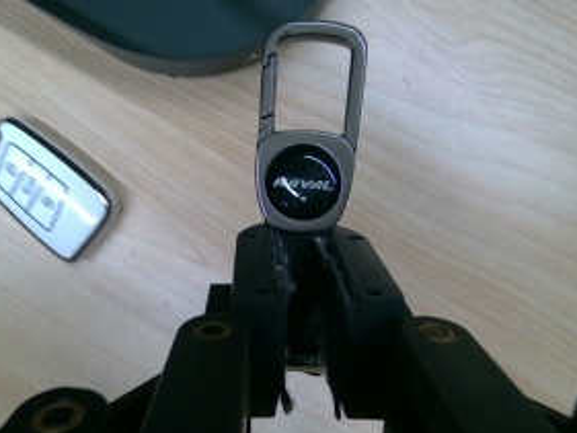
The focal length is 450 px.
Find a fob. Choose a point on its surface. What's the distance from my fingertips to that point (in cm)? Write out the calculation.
Where the fingertips would meet: pixel (297, 272), depth ≈ 11.2 cm
Fob: pixel (44, 187), depth ≈ 20.3 cm
Ahead = object depth - fingertip depth = 20.3 - 11.2 = 9.1 cm
Right of the fingertips ≈ -10.8 cm
Down from the fingertips ≈ -3.3 cm
Straight-line distance = sqrt(ahead^2 + right^2 + down^2) = sqrt(9.1^2 + (-10.8)^2 + (-3.3)^2) = 14.5 cm
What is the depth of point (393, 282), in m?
0.081
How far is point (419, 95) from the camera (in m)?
0.211
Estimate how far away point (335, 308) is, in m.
0.084
